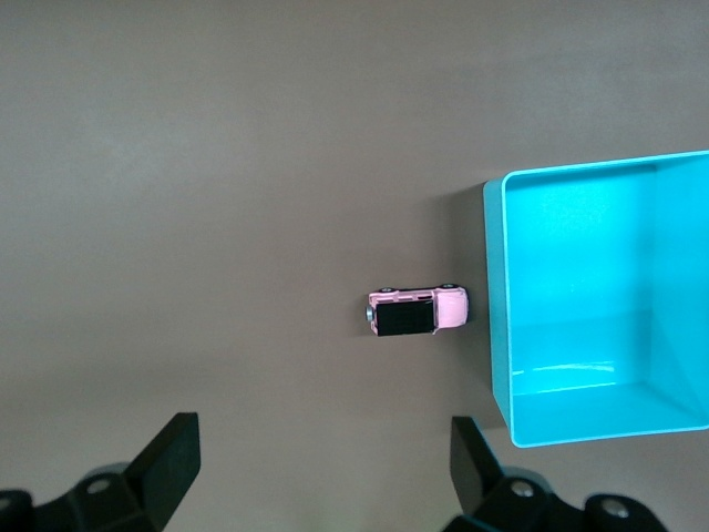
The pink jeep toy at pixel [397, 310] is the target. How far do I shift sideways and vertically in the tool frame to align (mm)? It's 63 millimetres right and 36 millimetres down in the gripper's frame.
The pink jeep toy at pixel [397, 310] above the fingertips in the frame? Yes.
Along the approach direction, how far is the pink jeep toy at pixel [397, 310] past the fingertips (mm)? Around 364 millimetres to go.
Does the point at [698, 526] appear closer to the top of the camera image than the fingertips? No.
